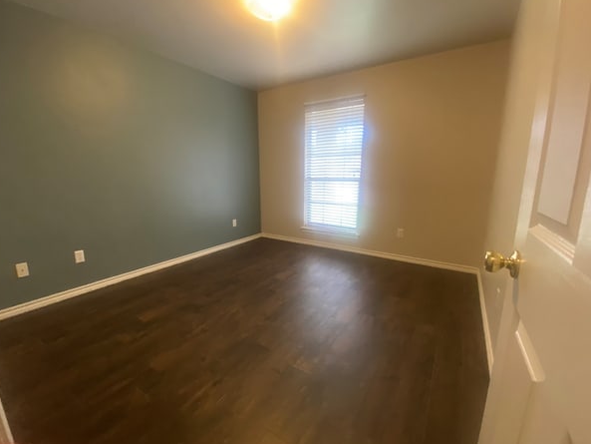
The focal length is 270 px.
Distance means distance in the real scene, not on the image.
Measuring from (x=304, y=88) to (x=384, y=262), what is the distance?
2.66 m

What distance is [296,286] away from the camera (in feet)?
8.74

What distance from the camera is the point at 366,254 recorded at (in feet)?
12.2

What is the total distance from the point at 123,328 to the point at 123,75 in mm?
2422

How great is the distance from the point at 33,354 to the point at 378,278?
287cm

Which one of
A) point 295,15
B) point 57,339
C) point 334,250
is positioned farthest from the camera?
point 334,250

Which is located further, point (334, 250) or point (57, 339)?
point (334, 250)

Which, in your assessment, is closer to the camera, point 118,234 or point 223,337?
point 223,337

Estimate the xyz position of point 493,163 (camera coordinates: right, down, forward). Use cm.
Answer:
(206, -61, 284)

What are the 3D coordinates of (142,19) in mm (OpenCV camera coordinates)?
(-1310, -1718, 2259)

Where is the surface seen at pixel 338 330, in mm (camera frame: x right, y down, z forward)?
(307, 791, 1930)

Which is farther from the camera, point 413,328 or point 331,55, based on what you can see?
point 331,55

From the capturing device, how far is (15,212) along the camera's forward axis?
2089 mm

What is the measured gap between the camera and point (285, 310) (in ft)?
7.23

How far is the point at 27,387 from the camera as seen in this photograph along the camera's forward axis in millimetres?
1390

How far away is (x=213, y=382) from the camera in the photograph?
145 cm

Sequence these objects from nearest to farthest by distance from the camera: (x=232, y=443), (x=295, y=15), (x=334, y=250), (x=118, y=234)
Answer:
(x=232, y=443) < (x=295, y=15) < (x=118, y=234) < (x=334, y=250)

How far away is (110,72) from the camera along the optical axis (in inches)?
101

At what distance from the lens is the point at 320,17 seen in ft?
7.41

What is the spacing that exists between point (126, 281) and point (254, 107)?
3098mm

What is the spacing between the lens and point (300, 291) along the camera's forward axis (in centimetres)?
255

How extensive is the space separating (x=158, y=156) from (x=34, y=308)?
1838 millimetres

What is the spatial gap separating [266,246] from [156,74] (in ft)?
8.41
